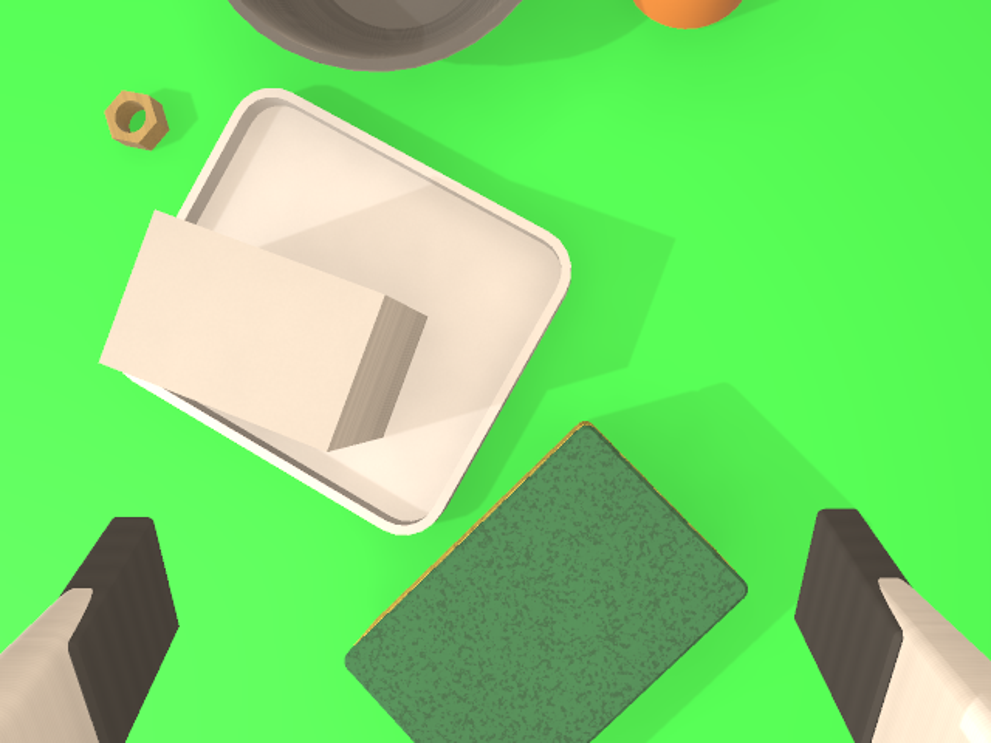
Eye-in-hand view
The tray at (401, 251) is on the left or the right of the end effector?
Left.
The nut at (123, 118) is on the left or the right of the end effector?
Left.
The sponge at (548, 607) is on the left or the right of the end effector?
Right.
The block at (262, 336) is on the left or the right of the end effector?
Left.
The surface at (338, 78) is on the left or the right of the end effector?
Left.
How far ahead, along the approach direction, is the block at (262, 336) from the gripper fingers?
10.8 cm.
